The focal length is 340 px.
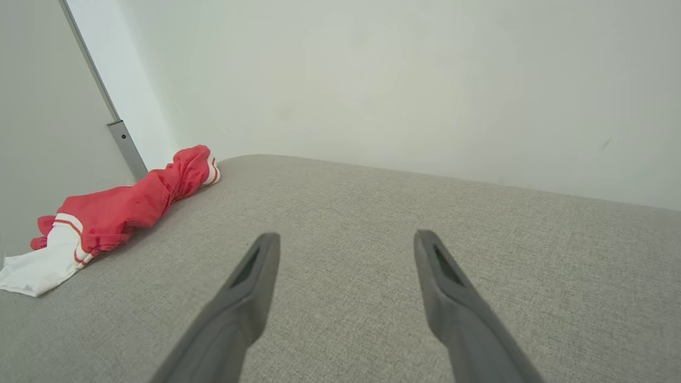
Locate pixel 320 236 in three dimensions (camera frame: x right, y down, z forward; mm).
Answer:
(-18, 41, 310)

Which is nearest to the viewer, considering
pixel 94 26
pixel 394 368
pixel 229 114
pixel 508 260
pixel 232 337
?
pixel 232 337

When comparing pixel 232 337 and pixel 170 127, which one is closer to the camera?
pixel 232 337

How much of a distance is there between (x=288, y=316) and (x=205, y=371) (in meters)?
0.17

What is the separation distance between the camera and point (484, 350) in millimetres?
66

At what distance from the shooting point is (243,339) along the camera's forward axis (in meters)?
0.08

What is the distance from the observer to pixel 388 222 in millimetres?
311

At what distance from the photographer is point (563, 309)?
18.4cm

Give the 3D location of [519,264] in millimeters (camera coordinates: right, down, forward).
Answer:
(125, 50, 225)

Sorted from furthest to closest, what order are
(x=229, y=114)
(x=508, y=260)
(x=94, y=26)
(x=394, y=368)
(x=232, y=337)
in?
(x=94, y=26), (x=229, y=114), (x=508, y=260), (x=394, y=368), (x=232, y=337)

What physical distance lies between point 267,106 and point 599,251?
70.1 cm

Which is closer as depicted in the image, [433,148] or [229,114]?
[433,148]

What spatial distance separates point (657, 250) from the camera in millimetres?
214

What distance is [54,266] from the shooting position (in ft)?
1.20

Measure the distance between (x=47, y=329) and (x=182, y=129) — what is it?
2.816 ft

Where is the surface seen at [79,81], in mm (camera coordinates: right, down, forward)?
(-684, -287, 940)

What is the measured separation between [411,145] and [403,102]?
71 millimetres

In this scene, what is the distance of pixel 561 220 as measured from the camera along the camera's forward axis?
0.875 ft

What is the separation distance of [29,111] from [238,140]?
1.660 feet

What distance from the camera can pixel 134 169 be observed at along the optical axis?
3.464 feet

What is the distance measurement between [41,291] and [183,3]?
71.7cm

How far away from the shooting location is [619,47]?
1.232 feet

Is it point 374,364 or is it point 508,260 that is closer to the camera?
point 374,364
